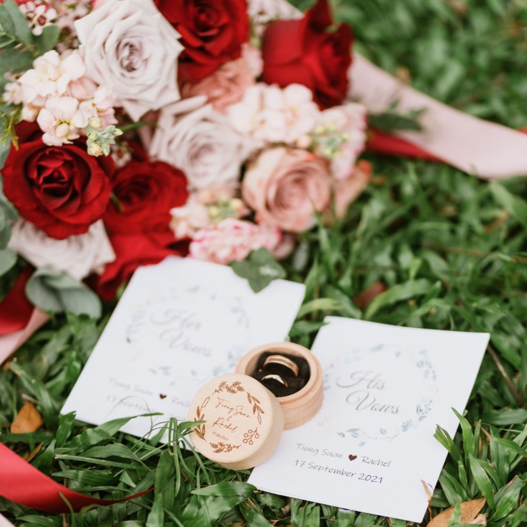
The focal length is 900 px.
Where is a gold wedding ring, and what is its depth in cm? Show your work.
Location: (282, 363)
Endpoints: (266, 357), (297, 368)
Apparent size = sqrt((297 - 266)^2 + (368 - 357)^2) = 33 px
True size ≈ 1.8 cm
Depth = focal length * true size / apparent size = 900 * 1.8 / 33 = 49.1 cm
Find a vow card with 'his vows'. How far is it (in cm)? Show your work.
Location: (377, 418)
Endpoints: (310, 500), (449, 331)
Apparent size = sqrt((449 - 310)^2 + (500 - 331)^2) = 219 px
True size ≈ 12.2 cm
Depth = focal length * true size / apparent size = 900 * 12.2 / 219 = 50.1 cm
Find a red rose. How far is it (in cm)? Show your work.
Location: (141, 220)
Endpoints: (111, 297), (160, 162)
Apparent size = sqrt((160 - 111)^2 + (297 - 162)^2) = 144 px
True size ≈ 9.3 cm
Depth = focal length * true size / apparent size = 900 * 9.3 / 144 = 58.1 cm
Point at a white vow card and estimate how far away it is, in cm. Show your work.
Location: (177, 339)
Endpoints: (61, 411), (284, 280)
Apparent size = sqrt((284 - 61)^2 + (411 - 280)^2) = 259 px
True size ≈ 16.0 cm
Depth = focal length * true size / apparent size = 900 * 16.0 / 259 = 55.6 cm
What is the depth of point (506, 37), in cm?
76.5
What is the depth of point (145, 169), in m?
0.568
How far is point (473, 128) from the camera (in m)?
0.669
